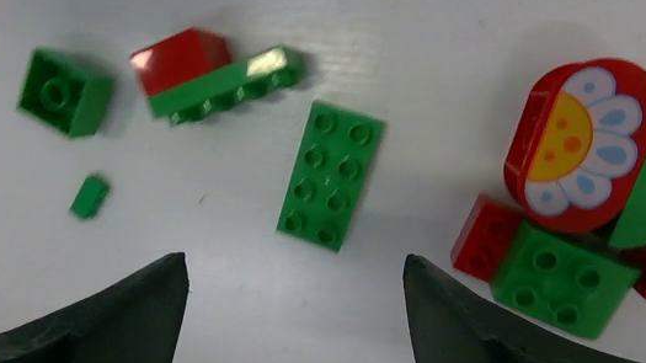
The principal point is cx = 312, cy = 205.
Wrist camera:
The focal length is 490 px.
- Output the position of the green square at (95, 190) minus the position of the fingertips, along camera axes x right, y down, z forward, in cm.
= (-10.6, -2.7, 9.9)
